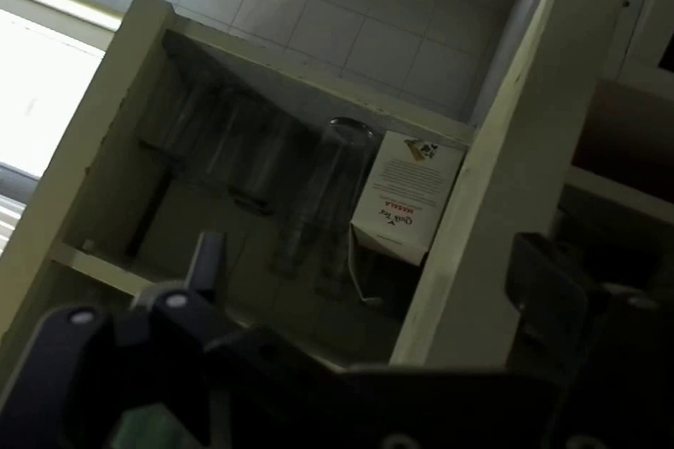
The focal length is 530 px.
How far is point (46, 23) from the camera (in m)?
1.035
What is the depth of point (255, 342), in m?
0.094
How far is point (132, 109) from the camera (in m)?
0.626
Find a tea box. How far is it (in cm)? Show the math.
Position in the image: (412, 185)
Edges: (383, 252), (425, 140)
Apparent span = √((425 - 383)² + (252 - 140)²) = 120 px
Physical span ≈ 14.2 cm
Depth = focal length × physical span / apparent span = 530 × 14.2 / 120 = 62.7 cm
